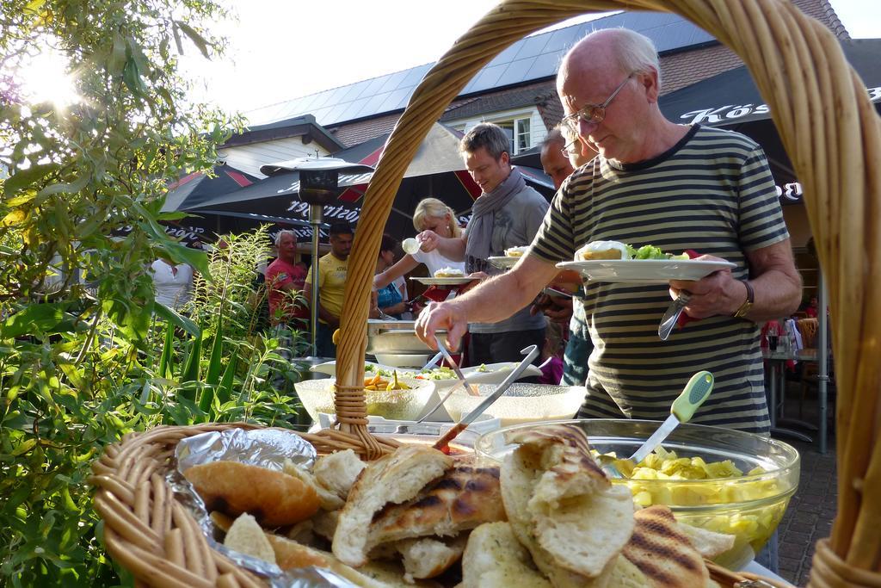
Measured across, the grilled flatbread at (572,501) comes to seven centimetres.
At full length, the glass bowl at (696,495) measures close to twenty-seven centimetres.
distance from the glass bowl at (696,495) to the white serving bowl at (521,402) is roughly fifty centimetres
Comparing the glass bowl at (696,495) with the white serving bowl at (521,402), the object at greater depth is the white serving bowl.
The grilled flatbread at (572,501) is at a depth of sixty-eight centimetres.
